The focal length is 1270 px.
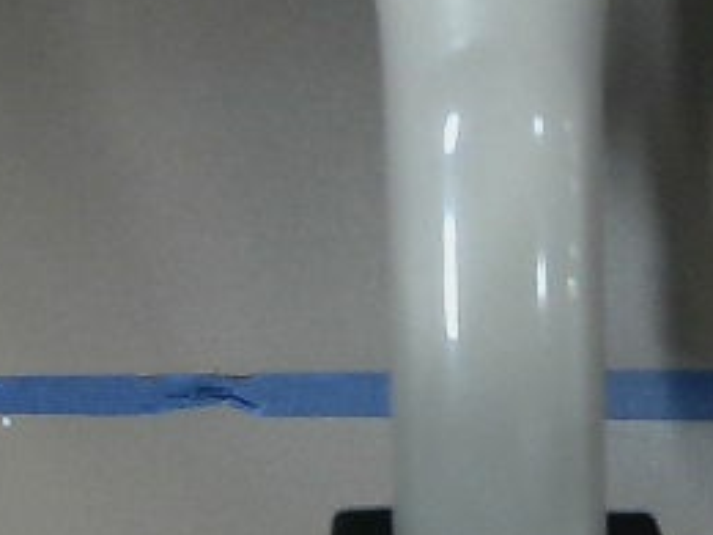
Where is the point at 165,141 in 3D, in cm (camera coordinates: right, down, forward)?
(-3.8, -2.5, 25.5)

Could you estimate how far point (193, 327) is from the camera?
270mm

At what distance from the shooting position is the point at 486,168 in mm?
130

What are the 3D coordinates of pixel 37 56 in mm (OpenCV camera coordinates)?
(-66, -44, 262)

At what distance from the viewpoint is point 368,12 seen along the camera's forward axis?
0.225 meters

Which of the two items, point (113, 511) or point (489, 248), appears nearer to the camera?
point (489, 248)

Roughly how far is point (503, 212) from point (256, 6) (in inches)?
4.66

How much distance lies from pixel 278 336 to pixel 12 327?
0.070m

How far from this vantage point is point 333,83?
234 mm

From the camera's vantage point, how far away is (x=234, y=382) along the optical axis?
27.0cm

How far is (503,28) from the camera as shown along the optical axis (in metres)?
0.128

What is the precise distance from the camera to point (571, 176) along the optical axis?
0.130m

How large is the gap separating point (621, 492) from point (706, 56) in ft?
0.277

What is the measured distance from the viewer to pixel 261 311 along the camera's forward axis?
0.260 meters

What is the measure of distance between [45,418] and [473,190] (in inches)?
7.57

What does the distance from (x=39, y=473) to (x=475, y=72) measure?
0.208 meters

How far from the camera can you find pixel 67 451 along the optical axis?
11.78 inches

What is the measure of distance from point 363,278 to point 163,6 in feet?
0.214

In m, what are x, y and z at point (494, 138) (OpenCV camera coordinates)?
(0.014, -0.013, 0.129)
